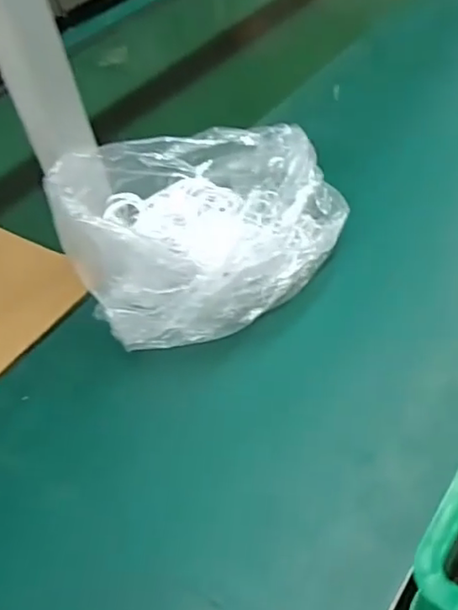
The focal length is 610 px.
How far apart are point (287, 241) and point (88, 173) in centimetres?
19.4

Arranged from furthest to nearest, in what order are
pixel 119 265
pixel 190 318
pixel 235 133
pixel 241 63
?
pixel 241 63 > pixel 235 133 > pixel 119 265 > pixel 190 318

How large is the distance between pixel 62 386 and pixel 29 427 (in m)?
0.05

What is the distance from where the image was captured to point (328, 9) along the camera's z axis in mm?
1098

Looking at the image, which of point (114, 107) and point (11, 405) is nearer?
point (11, 405)

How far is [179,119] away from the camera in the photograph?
36.45 inches

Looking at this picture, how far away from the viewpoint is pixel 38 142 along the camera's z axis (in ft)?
1.82

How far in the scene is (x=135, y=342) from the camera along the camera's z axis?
56.1 centimetres

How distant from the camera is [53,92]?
20.64 inches

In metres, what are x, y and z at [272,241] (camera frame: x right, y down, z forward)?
(0.045, -0.061, 0.599)

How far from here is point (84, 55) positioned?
3.572 ft

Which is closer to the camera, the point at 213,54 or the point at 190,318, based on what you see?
the point at 190,318

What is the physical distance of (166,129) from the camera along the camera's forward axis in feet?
3.00

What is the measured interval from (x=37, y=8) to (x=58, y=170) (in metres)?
0.12

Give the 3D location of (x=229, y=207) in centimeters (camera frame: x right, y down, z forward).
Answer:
(0.3, -9.2, 59.3)

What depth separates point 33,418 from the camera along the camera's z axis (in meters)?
0.56

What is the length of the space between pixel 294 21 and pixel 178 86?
0.27 meters

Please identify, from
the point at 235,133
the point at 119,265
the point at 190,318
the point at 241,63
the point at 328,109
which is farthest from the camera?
the point at 241,63

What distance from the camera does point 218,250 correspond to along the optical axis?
57.4 cm

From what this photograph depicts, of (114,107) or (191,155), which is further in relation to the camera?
(114,107)

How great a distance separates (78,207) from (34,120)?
0.09m

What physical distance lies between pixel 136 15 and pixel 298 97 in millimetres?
435

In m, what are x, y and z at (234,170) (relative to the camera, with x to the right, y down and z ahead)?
(0.008, -0.132, 0.620)
